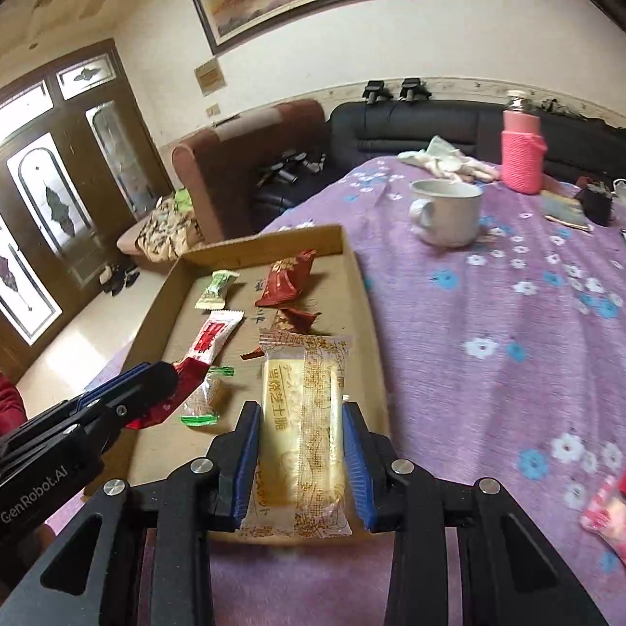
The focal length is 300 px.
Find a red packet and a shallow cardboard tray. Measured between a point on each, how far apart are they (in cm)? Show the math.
Red packet: pixel (287, 279), depth ≈ 27.2 cm
Shallow cardboard tray: pixel (148, 455), depth ≈ 20.3 cm
Gap across the image ≈ 18.6 cm
Depth gap = 27.2 - 20.3 = 6.9 cm
Distance = sqrt(gap across the image^2 + depth gap^2) = sqrt(18.6^2 + 6.9^2) = 19.8 cm
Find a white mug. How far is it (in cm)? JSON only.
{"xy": [445, 209], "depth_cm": 25.7}
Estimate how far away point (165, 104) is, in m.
2.03
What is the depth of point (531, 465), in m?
0.13
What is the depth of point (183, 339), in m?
0.29
